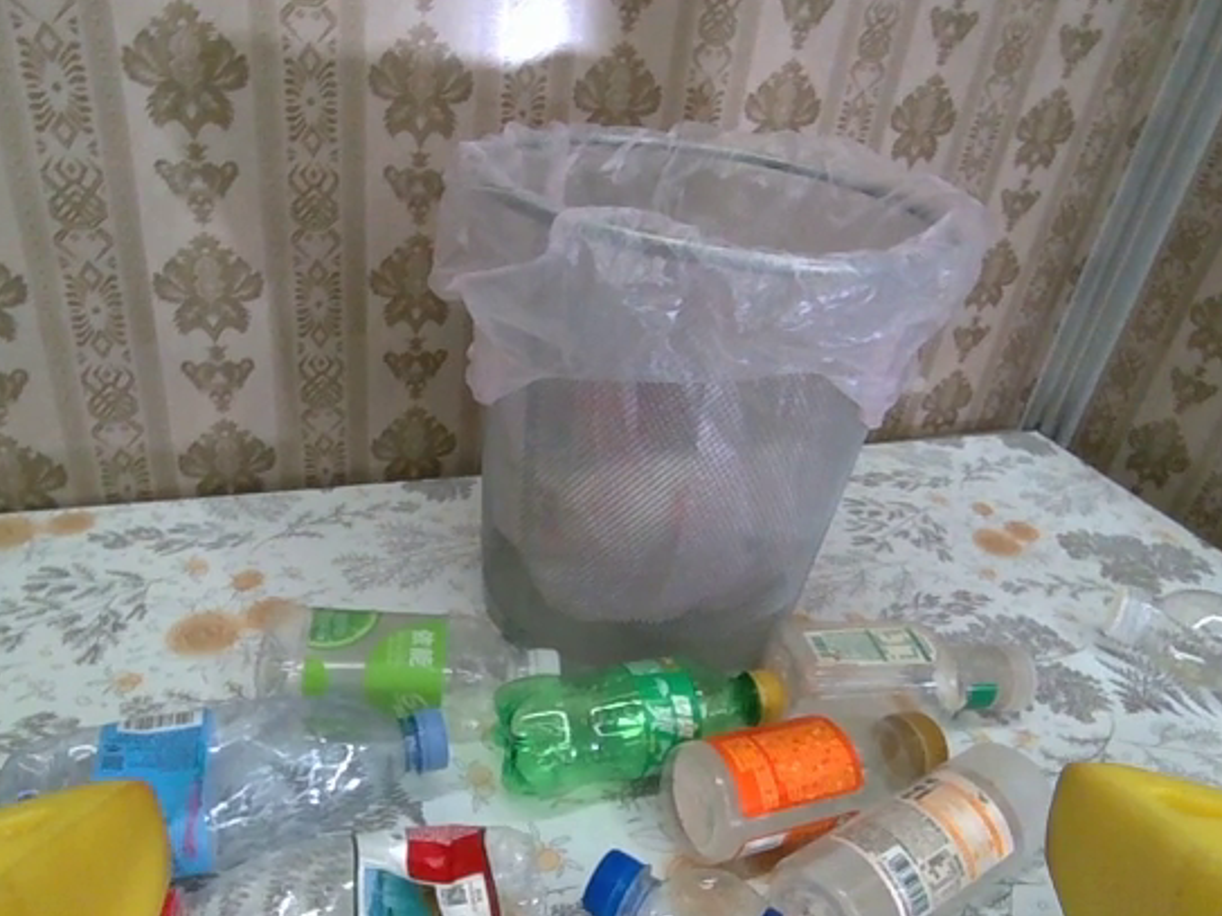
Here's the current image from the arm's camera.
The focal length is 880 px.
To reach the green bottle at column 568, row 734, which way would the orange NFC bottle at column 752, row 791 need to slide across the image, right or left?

left

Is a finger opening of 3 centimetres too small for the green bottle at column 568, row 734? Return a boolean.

true

